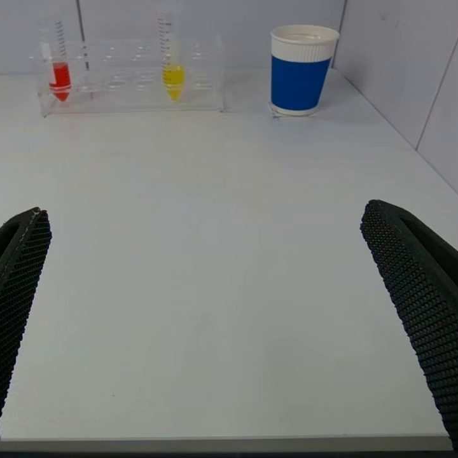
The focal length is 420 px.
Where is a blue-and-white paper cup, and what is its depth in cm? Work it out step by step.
Pixel: (302, 46)
Edge pixels: (271, 70), (327, 70)
Span in pixels = 327 - 271 = 56 px
Physical span ≈ 6.2 cm
Depth = focal length * physical span / span in pixels = 420 * 6.2 / 56 = 46.5 cm
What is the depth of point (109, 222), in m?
0.348
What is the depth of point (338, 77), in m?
0.623
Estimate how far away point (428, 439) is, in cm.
20.6
